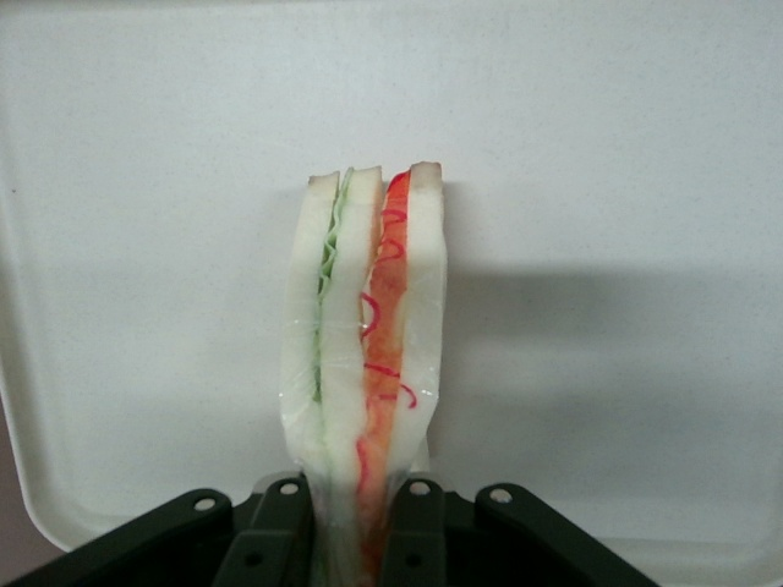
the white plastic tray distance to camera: 19.2 centimeters
